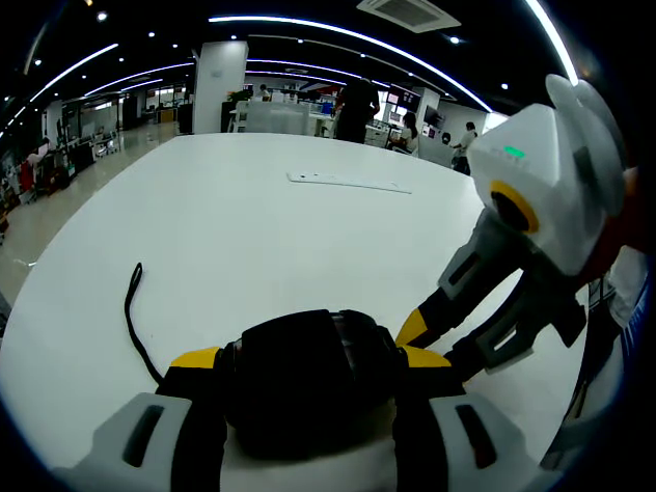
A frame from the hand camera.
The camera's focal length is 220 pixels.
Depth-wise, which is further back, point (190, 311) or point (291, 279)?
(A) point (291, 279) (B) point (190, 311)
(A)
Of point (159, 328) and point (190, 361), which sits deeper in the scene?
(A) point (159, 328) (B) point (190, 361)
(A)
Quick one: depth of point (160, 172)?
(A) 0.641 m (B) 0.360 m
(B)
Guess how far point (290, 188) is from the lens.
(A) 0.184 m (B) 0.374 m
(B)
